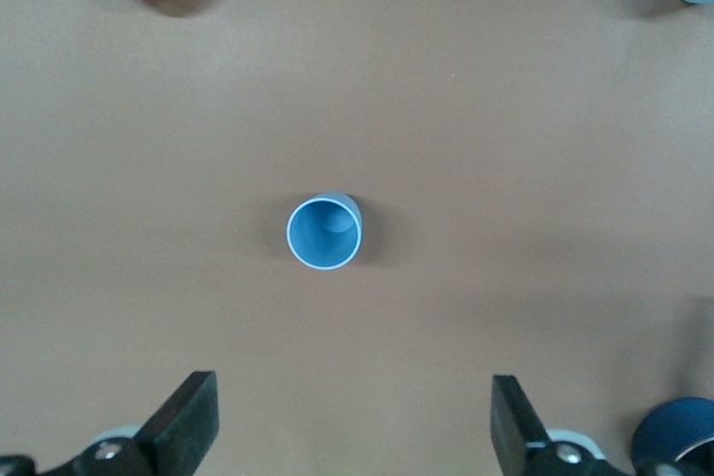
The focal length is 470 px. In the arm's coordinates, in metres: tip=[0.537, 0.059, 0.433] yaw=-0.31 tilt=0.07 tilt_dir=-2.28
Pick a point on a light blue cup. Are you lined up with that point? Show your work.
Light blue cup: pixel (326, 225)
Where the gripper would land: (387, 199)
Error right in the picture ~ -0.079 m
Error up in the picture ~ -0.033 m
Picture right, in the arm's axes = (cos(yaw), sin(yaw)) = (cos(-0.31), sin(-0.31)) = (0.952, -0.305)
Picture up, in the arm's axes = (-sin(yaw), cos(yaw)) = (0.305, 0.952)
Move = error right * picture right + error up * picture up = -0.079 * (0.952, -0.305) + (-0.033) * (0.305, 0.952) = (-0.085, -0.007) m
Target = tip + move = (0.537, 0.059) + (-0.085, -0.007) = (0.452, 0.052) m
Distance to move = sqrt((-0.085)**2 + (-0.007)**2) = 0.085 m
Lined up (within 0.02 m)? 0.085 >= 0.02, so no
